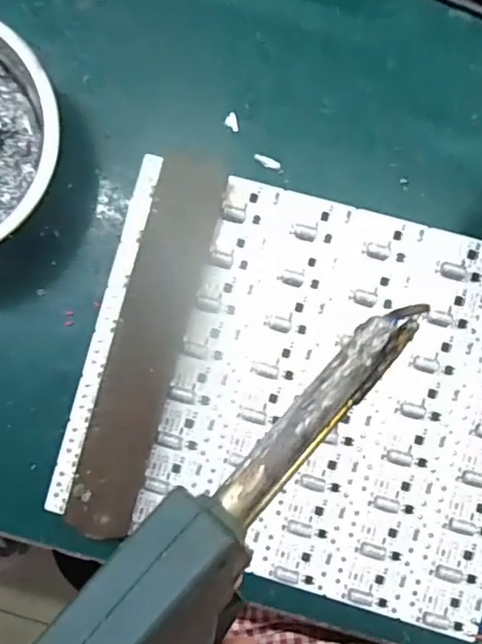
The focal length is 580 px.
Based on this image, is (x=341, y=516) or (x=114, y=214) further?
(x=114, y=214)

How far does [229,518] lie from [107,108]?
257 mm

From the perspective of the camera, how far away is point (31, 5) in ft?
1.150

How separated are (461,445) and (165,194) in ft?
0.668

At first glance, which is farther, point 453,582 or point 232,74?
point 232,74

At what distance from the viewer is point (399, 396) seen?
30.8 cm

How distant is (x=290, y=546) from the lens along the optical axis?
299 mm

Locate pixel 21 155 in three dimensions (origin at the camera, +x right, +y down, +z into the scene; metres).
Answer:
(-0.121, -0.090, 0.328)

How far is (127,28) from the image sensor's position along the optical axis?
34.8cm

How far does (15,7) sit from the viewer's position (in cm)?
35.0

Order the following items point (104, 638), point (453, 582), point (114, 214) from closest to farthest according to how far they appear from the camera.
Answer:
point (104, 638) → point (453, 582) → point (114, 214)

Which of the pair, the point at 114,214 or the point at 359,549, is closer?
the point at 359,549

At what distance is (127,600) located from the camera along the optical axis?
150 millimetres

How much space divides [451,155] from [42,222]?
0.227m

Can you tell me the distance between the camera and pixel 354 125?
0.336 metres

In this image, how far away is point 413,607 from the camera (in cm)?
29.1

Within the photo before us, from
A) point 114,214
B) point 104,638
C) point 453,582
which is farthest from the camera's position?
point 114,214

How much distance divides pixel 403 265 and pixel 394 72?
0.349 ft

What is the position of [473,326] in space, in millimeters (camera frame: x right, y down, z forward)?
(123, 3, 314)

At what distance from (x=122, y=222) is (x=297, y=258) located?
0.100m

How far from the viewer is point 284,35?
13.46 inches

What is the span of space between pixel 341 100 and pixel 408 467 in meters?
0.203

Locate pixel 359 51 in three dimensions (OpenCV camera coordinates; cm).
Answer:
(6.4, -14.5, 34.0)
